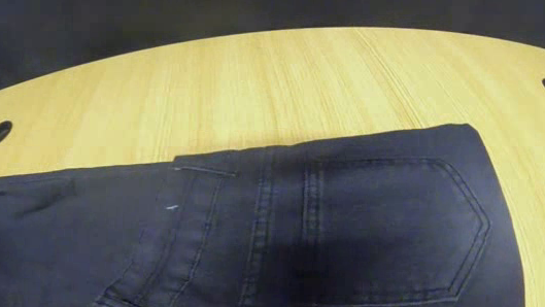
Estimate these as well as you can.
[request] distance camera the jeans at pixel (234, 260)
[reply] Around 195 millimetres
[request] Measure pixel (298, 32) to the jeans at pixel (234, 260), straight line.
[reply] Around 363 millimetres
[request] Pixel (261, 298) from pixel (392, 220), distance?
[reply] Around 102 millimetres
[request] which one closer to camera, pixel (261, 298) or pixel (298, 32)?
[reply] Pixel (261, 298)
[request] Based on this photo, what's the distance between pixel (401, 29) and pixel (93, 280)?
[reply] Around 511 millimetres
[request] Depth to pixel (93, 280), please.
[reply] Around 191 millimetres
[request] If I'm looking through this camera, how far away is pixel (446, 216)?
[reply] Around 208 millimetres
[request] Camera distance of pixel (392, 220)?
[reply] Around 208 millimetres
